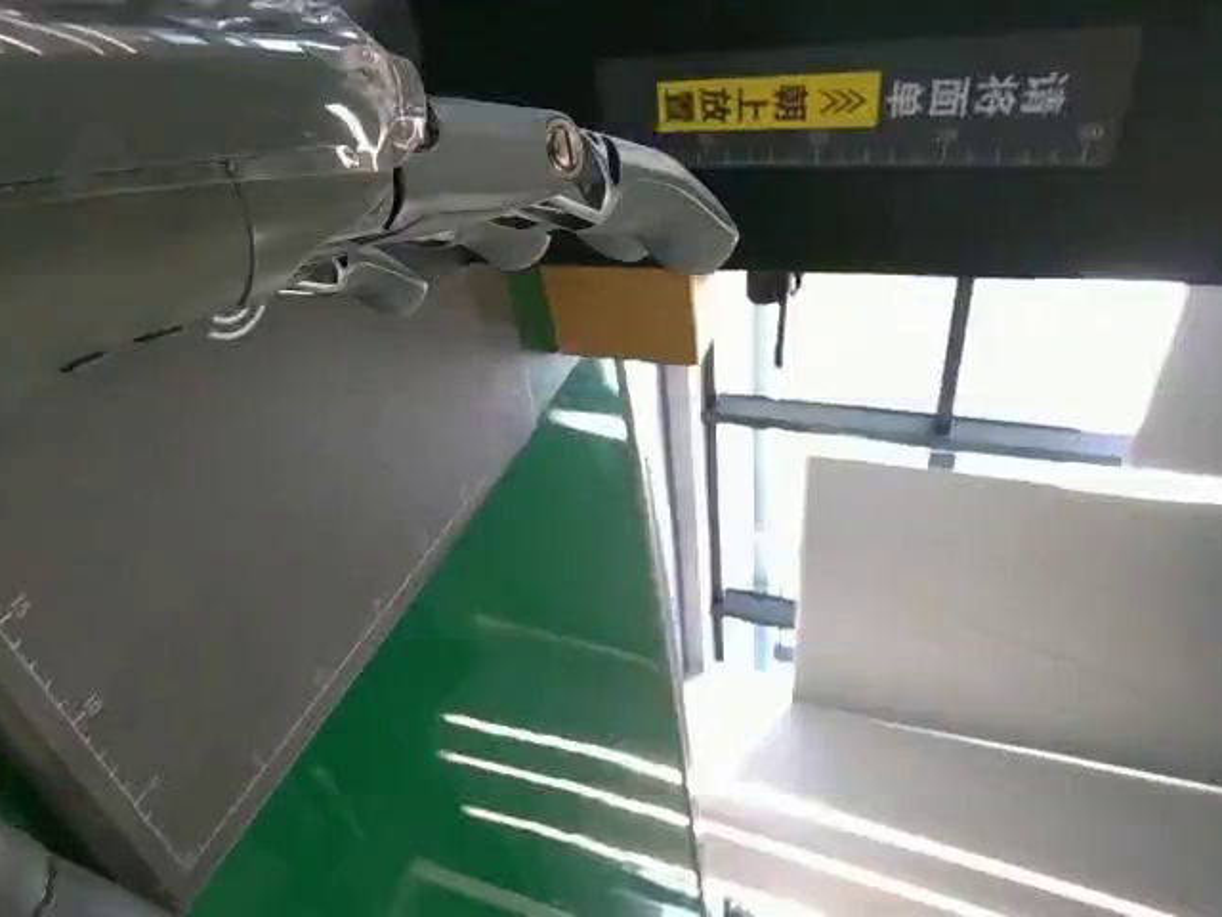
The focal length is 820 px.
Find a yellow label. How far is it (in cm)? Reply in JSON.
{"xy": [799, 100], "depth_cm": 33.0}
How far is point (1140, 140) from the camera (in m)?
0.289
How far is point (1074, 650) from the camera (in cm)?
251.2
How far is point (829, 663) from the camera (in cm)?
302.4
